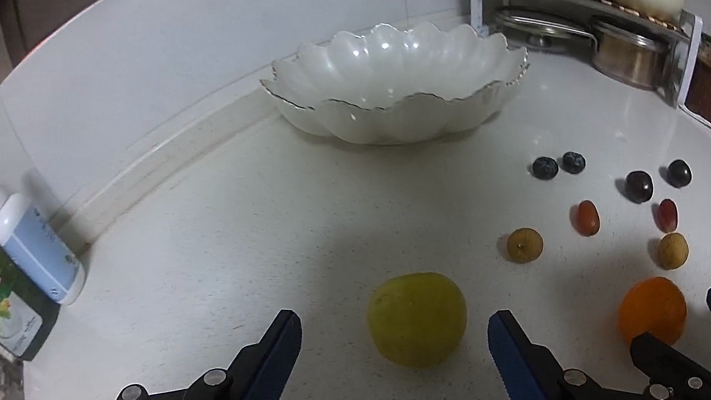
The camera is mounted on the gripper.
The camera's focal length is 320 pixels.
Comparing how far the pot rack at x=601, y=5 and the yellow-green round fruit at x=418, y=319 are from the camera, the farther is the pot rack.
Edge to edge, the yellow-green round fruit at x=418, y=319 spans 5 cm.
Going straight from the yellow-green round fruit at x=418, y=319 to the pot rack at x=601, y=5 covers 52 cm.
